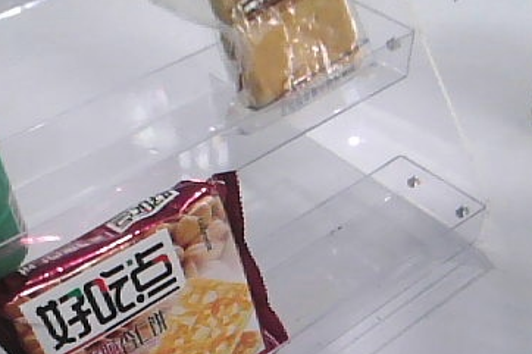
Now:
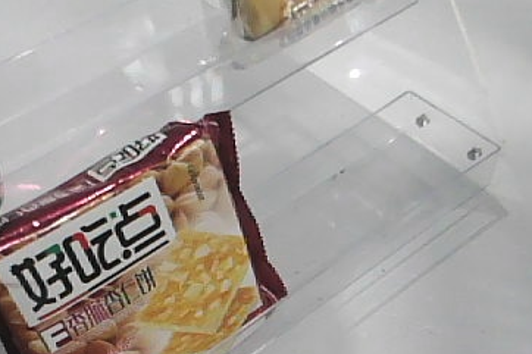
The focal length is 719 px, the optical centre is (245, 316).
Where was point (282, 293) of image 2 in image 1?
[284, 337]
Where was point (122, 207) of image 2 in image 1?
[138, 256]
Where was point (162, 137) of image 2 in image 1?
[174, 193]
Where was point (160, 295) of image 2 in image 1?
[171, 337]
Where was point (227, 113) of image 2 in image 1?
[233, 173]
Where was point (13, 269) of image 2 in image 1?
[38, 310]
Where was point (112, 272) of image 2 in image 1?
[127, 314]
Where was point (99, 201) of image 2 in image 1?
[117, 250]
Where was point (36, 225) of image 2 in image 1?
[60, 271]
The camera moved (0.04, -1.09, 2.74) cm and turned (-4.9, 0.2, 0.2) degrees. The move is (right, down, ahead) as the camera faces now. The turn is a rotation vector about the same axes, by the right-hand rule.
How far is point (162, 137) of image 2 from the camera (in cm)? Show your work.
Match in image 1: (174, 193)
Lens distortion: small
Corrected for the turn = (174, 193) rotated by (4.9, -0.2, -0.2) degrees = (170, 129)
Shift in x = 170 - 162 = 8 px, too small to triangulate
Estimated depth ≈ 33.2 cm
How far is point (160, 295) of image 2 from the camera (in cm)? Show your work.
Match in image 1: (171, 337)
Lens distortion: small
Corrected for the turn = (171, 337) rotated by (4.9, -0.2, -0.2) degrees = (168, 276)
Shift in y = 276 - 295 = -19 px
Pixels from centre = 276 - 316 = -40 px
Depth = (focal length × move down - pixels from centre × move ahead) / shift = (719 × (-1.09) - (-40) × 2.74) / (-19) = (-783.71 - (-109.6)) / (-19) = -674.11 / (-19) = 35.5 cm
